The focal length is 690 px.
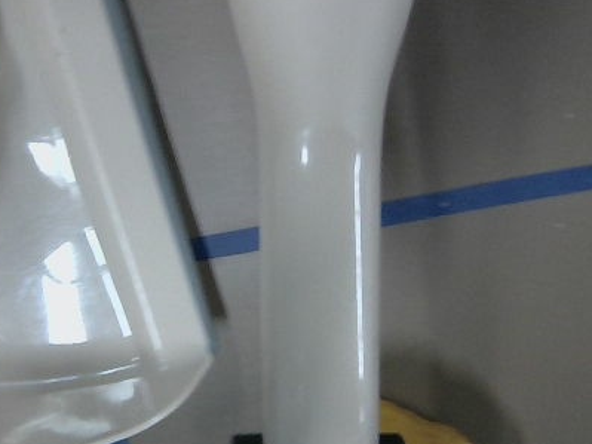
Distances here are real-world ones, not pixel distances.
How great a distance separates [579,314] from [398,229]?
81 millimetres

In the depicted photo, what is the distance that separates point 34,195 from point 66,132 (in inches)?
1.05

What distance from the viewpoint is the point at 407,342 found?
0.903ft

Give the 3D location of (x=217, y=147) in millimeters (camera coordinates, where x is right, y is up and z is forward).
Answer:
(-28, 26, 241)

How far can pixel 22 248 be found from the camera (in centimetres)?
25.1

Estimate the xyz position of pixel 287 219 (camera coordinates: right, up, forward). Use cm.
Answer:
(-0.2, 0.1, 12.4)

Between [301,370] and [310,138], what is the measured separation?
0.139ft

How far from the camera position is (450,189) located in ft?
0.821

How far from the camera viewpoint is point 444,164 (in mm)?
246

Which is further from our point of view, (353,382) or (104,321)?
(104,321)

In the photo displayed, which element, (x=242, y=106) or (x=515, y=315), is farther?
(x=515, y=315)

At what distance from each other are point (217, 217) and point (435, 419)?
0.127m

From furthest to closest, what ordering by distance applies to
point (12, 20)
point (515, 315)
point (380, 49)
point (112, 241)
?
1. point (515, 315)
2. point (112, 241)
3. point (12, 20)
4. point (380, 49)

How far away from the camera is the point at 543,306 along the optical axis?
0.271 m

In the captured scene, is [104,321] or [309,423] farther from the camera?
[104,321]

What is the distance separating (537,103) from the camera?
239mm

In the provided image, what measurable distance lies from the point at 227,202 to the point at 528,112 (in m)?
0.109

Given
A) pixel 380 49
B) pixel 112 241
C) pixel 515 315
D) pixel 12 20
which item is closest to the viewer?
pixel 380 49

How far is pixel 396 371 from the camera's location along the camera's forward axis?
0.920 ft

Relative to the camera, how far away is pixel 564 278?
0.266 metres

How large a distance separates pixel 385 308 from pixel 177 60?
0.398 ft

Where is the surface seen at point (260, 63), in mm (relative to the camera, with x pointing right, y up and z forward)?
(-6, 28, 122)

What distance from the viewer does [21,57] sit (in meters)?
0.225
